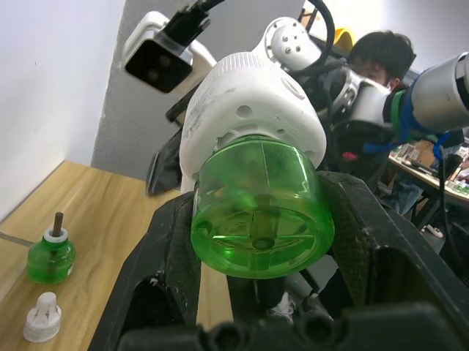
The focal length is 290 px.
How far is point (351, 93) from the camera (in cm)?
31.0
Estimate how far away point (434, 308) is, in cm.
6.2
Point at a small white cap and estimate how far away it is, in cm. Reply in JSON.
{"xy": [42, 322], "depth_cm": 25.8}
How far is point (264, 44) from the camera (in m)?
0.31
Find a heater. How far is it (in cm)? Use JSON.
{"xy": [250, 103], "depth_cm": 9.9}
